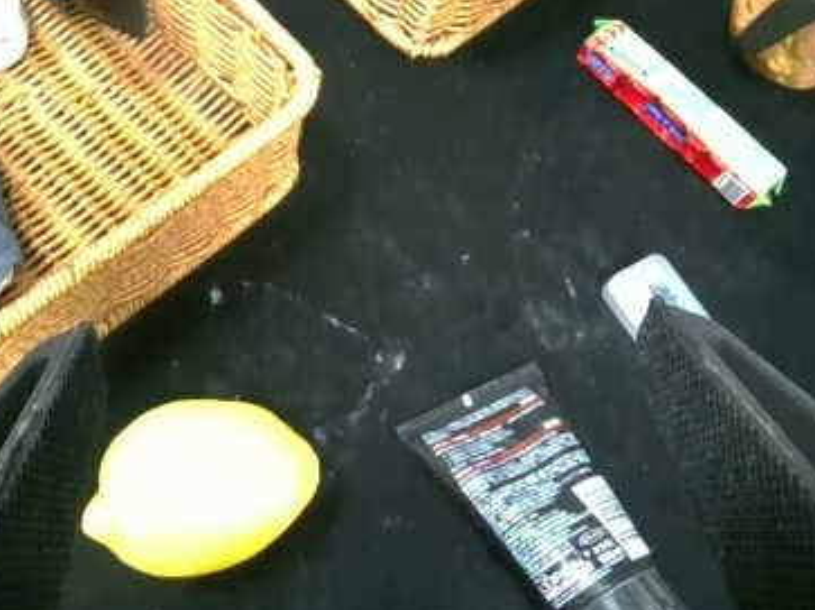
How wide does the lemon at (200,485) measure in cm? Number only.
6.9

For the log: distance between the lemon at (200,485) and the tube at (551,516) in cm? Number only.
14.2

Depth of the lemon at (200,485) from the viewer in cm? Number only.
25.7

